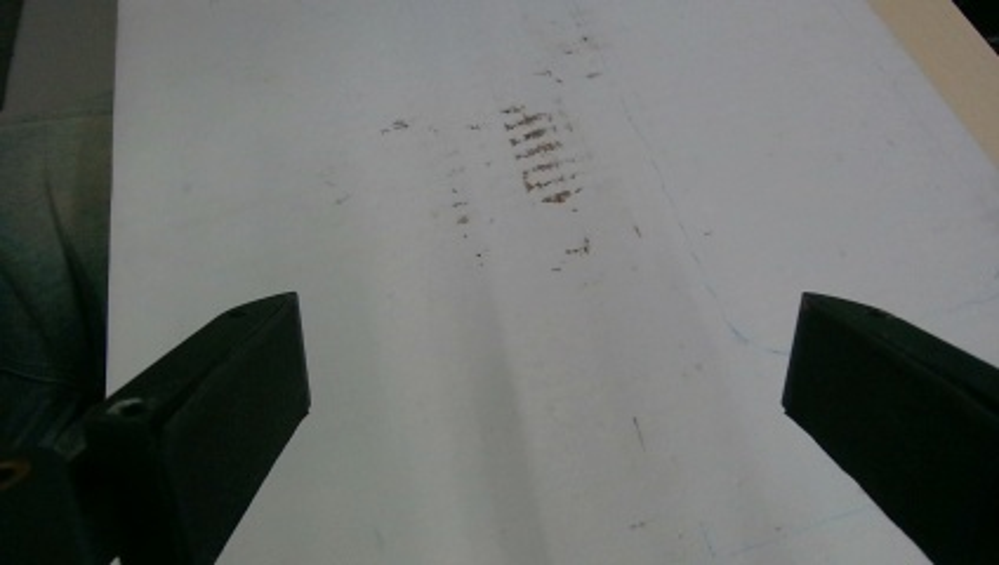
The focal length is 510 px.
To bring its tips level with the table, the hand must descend five inches.
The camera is ten inches above the table.
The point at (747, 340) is zero inches above the table.
